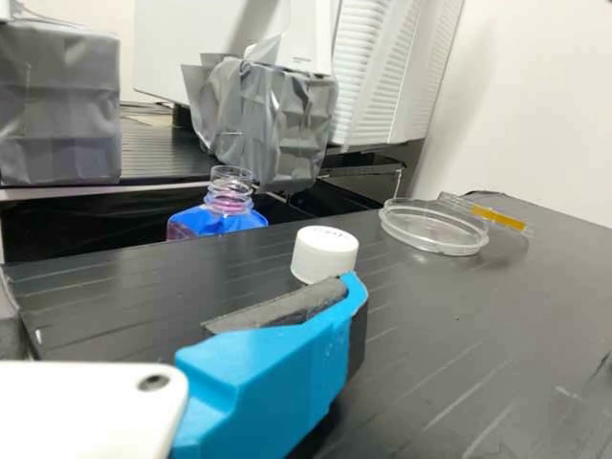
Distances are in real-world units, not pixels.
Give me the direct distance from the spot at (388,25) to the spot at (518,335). Around 38.5 cm.
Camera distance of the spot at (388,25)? Around 48.1 cm.
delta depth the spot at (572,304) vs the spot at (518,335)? Around 5.0 cm.
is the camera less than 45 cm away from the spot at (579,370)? Yes.
